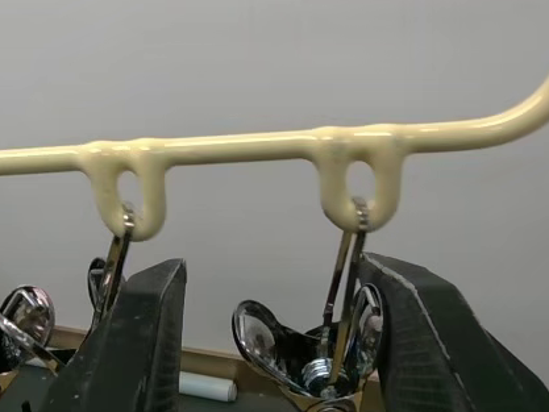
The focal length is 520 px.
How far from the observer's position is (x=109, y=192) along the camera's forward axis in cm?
10.6

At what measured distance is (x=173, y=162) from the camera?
0.105 meters

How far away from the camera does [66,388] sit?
0.203 ft

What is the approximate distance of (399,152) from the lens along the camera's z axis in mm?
98

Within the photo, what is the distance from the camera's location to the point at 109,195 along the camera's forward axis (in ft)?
0.352

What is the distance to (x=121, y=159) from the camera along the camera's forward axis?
0.102 metres

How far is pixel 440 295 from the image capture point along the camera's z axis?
0.259ft

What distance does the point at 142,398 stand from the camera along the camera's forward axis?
0.200ft

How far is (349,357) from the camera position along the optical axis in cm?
9.8
